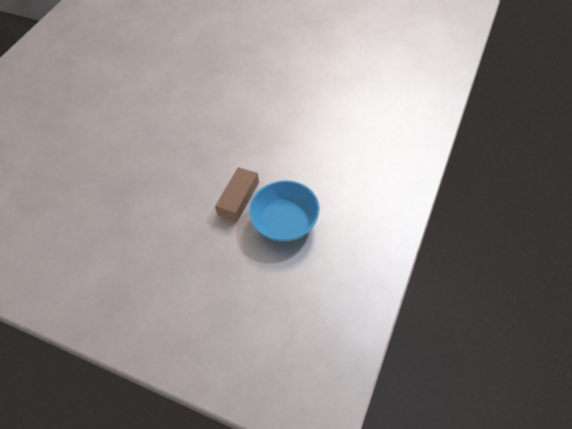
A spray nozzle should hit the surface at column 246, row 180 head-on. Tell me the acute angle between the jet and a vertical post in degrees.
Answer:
1
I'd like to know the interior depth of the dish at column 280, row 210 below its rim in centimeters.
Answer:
2
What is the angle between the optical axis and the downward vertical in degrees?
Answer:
33
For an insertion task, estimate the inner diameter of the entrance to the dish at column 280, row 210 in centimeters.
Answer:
8
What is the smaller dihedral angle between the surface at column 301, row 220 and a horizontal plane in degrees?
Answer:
0
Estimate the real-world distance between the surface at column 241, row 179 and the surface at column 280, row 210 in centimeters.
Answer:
6
